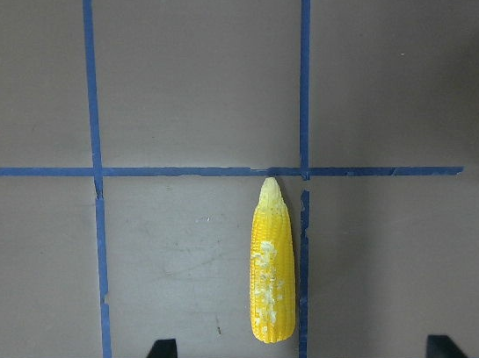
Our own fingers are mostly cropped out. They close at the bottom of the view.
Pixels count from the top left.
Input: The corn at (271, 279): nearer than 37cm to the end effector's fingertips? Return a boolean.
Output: true
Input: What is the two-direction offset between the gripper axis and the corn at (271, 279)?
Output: 1.0cm to the left, then 5.9cm down
